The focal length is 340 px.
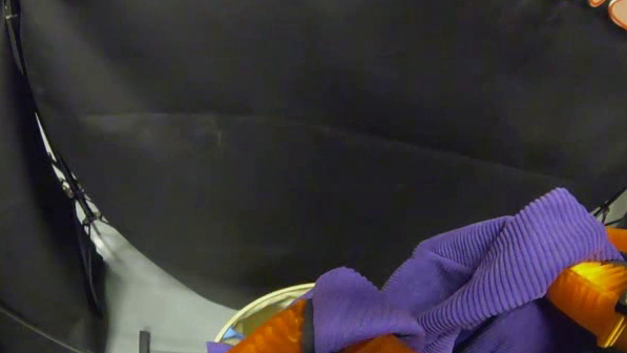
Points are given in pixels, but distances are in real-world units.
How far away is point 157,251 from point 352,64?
1.711 feet

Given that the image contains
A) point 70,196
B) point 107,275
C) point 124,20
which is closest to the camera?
point 124,20

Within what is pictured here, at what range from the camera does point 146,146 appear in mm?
434

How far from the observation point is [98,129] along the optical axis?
41.4 cm

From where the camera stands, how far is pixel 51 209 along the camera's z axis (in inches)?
17.30

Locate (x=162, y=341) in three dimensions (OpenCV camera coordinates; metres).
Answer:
(-0.326, 0.410, 0.593)

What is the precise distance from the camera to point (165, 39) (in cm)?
36.1

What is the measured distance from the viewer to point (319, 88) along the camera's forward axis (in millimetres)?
419

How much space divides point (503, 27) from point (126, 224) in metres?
0.710

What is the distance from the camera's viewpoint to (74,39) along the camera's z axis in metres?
0.335

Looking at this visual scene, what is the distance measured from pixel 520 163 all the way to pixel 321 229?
0.397 m

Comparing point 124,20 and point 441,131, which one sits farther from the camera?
point 441,131

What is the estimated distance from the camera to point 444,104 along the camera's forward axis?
451mm

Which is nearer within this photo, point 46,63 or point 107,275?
point 46,63

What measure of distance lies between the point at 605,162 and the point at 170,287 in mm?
995

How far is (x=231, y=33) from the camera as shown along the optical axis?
36.8 centimetres

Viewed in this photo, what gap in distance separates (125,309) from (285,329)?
70.5 centimetres

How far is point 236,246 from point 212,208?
0.357 feet

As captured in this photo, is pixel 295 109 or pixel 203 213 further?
pixel 203 213

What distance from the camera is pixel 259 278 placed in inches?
25.63

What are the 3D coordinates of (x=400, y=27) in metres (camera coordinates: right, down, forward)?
(0.110, -0.212, 0.375)

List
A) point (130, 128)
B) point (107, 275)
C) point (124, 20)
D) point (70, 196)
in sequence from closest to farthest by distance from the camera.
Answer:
point (124, 20) < point (130, 128) < point (70, 196) < point (107, 275)

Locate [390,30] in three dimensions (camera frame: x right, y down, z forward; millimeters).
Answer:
(96, -207, 379)
